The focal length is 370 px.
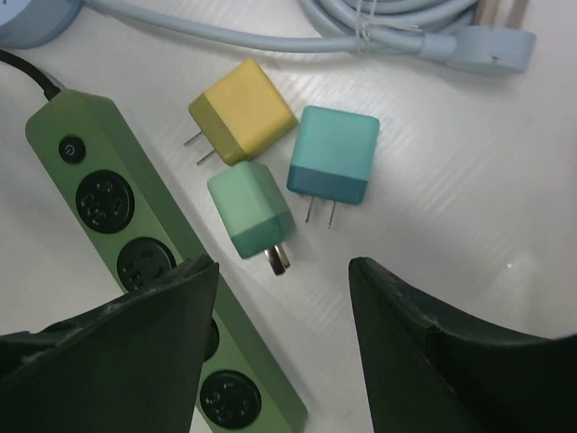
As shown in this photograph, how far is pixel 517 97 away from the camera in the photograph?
19.1cm

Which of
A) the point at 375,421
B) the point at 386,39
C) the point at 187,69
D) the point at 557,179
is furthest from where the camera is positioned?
the point at 187,69

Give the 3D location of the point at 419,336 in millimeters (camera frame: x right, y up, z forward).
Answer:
(26, -24, 71)

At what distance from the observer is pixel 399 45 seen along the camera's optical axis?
17.2cm

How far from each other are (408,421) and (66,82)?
26.3 centimetres

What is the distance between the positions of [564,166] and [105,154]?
0.250 metres

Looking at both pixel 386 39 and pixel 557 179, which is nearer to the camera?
pixel 386 39

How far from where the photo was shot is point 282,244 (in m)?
0.222

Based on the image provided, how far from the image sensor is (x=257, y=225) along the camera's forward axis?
0.179 metres

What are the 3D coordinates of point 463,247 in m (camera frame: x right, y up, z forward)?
(0.099, -0.018, 0.206)

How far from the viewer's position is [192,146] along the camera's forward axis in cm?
22.4

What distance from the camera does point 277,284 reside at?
8.92 inches

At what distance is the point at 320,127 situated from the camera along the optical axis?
18.4 centimetres

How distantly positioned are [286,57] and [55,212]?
18.5 centimetres

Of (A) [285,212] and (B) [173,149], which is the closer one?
(A) [285,212]

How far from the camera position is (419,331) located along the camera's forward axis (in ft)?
0.237

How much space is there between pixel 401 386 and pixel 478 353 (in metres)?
0.038

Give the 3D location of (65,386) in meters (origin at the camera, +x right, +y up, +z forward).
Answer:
(-0.033, -0.025, 0.053)

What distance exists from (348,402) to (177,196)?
16.9cm

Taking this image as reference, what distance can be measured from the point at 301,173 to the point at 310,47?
0.063m

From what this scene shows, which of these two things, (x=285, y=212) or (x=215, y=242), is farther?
(x=215, y=242)

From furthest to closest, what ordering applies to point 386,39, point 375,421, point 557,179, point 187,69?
1. point 187,69
2. point 557,179
3. point 386,39
4. point 375,421

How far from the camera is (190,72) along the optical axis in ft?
0.714
